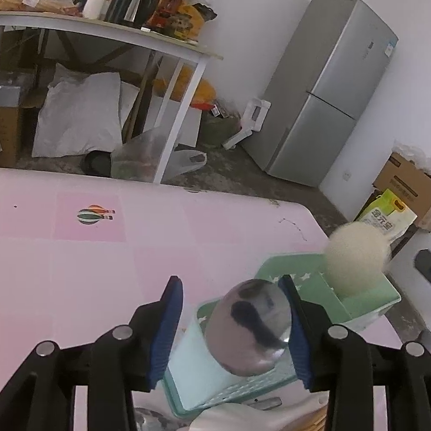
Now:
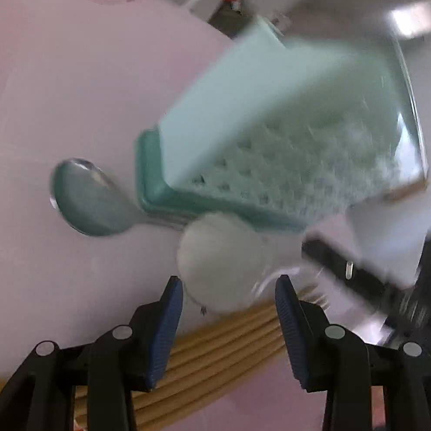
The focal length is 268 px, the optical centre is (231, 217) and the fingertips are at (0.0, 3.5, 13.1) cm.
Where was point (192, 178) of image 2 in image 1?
[203, 403]
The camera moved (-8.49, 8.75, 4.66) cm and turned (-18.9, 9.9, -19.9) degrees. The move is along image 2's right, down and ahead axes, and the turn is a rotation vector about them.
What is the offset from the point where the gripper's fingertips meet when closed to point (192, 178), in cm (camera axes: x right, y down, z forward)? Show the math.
Same point in image 1: (203, 403)
Lens distortion: too large to triangulate
Depth ≈ 15.4 cm
Right of the camera = (x - centre x) × depth / focal length = (192 - 231) × 15.4 / 268 = -2.2 cm
Down from the camera = (y - centre y) × depth / focal length = (178 - 217) × 15.4 / 268 = -2.2 cm
Offset = (right, down, depth) - fingertips = (-2.2, -2.2, 15.4) - (0.0, 3.5, 13.1) = (-2.2, -5.7, 2.3) cm
Is that point where the fingertips would close? no
